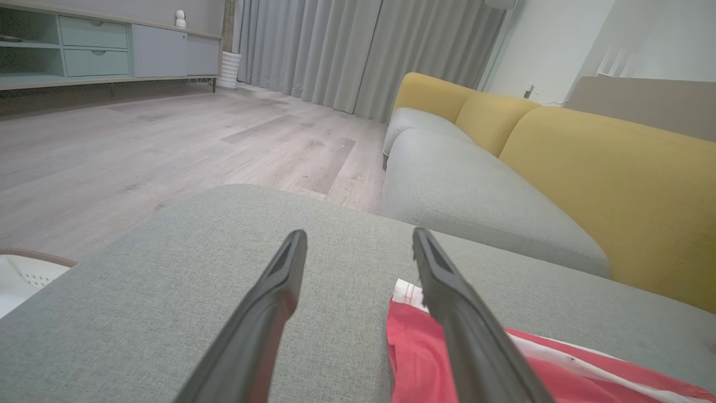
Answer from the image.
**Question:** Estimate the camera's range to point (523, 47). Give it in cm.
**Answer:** 240.1 cm.

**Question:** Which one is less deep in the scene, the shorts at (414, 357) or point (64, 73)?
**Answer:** The shorts at (414, 357).

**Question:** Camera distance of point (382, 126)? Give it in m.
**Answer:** 3.442 m.

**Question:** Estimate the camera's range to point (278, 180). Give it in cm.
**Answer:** 134.6 cm.

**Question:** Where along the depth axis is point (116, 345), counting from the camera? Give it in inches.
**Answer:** 7.5 in.

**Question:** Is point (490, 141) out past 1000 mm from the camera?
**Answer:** Yes.

